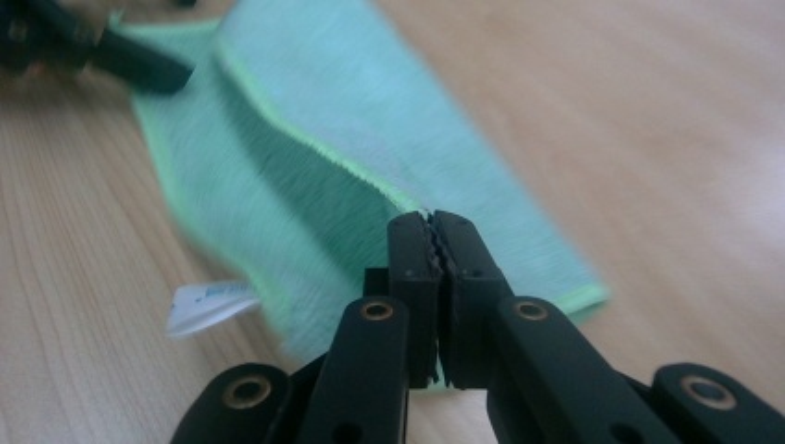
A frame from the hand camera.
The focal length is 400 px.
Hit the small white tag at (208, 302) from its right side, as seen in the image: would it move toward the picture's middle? No
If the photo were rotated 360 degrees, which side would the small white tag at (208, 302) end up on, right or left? Left
